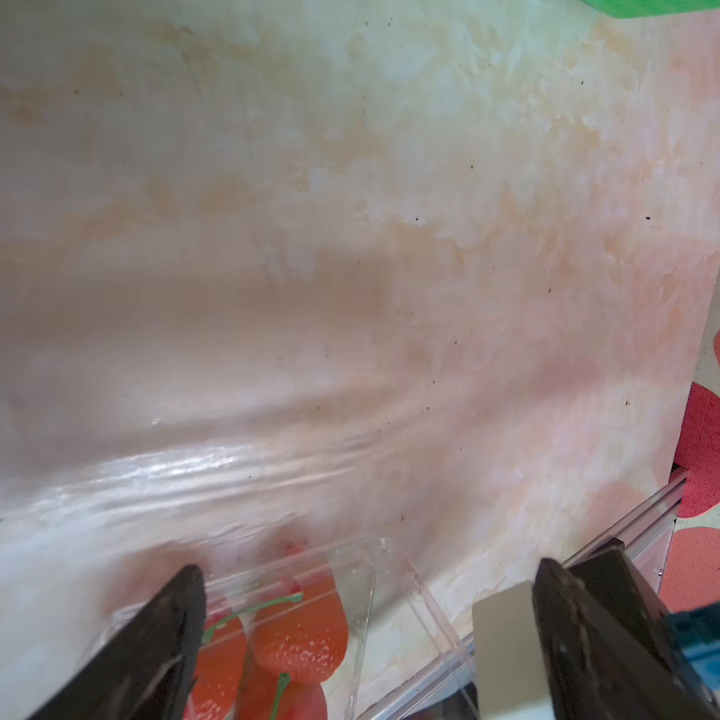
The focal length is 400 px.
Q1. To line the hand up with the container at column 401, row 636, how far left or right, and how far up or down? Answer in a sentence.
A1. Shift it 0.8 inches right and 6.2 inches down.

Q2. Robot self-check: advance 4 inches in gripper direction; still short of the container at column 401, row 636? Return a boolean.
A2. false

